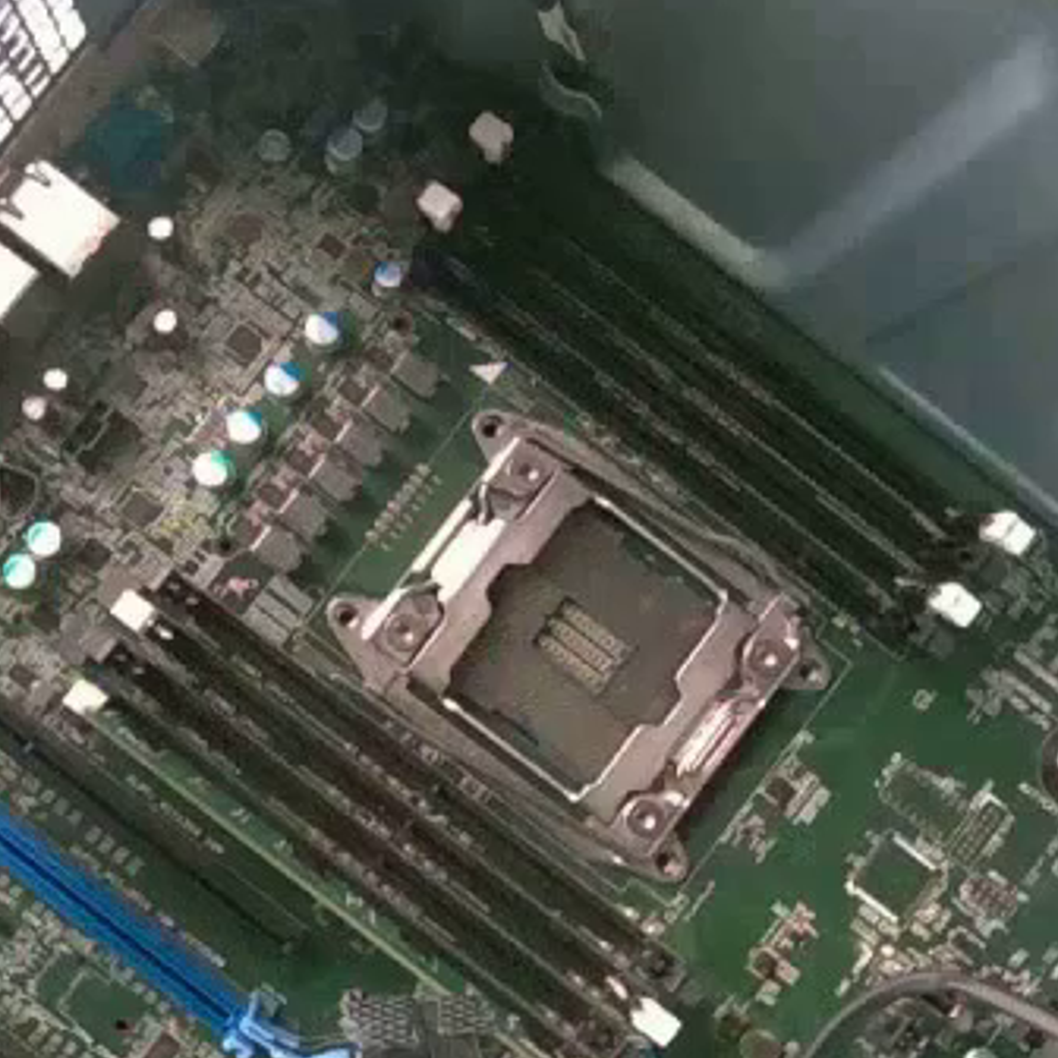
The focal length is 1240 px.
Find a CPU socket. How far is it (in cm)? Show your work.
Position in the image: (590, 643)
Edges: (437, 529), (732, 750)
Size in pixels = √((732 − 437)² + (750 − 529)²) = 369 px
Actual size ≈ 8.7 cm
Depth = focal length × actual size ÷ size in pixels = 1240 × 8.7 ÷ 369 = 29.2 cm
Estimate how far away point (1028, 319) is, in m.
0.244
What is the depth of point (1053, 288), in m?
0.232
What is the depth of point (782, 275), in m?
0.292
